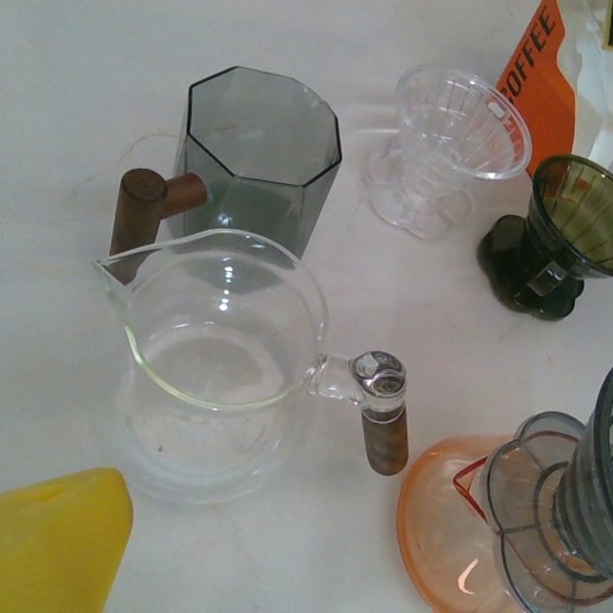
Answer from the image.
Say the dark green dripper at (588, 230) is blown leftward. Does it drift toward the middle or the edge of the image?
A) the edge
B) the middle
-> B
Suppose a gust pushed the dark green dripper at (588, 230) leftward in the camera's view. Would that bring it nearer to the smoky jug at (261, 147) side to side?
A) no
B) yes
-> B
